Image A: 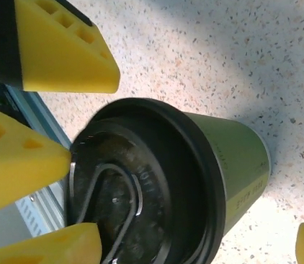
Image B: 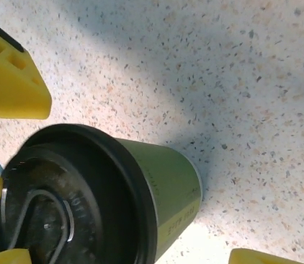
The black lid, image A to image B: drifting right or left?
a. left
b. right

a. left

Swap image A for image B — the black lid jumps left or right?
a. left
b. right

a. left

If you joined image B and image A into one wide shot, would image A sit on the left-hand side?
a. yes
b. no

a. yes

